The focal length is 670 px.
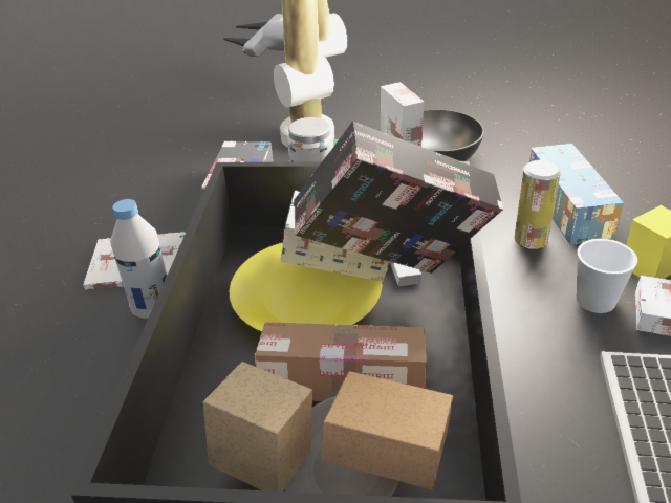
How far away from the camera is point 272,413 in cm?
66.7

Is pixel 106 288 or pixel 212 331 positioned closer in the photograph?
pixel 212 331

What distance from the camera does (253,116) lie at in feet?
4.857

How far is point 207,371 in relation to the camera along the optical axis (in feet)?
2.884

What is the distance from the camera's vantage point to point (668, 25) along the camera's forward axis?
181.0 cm

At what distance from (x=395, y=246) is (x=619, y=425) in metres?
0.340

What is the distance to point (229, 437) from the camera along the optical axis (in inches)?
27.00

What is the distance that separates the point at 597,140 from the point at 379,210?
2.310 feet

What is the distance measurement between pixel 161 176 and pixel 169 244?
0.244m

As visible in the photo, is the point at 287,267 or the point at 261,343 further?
the point at 287,267

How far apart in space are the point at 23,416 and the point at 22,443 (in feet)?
0.143

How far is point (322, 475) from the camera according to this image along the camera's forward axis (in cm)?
73.6

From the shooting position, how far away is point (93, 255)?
1.082 metres

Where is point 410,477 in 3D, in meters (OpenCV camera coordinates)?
(0.071, 0.213, 0.634)

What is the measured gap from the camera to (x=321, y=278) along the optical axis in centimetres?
101.5

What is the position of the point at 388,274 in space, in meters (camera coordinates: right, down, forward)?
(0.080, 0.034, 1.022)
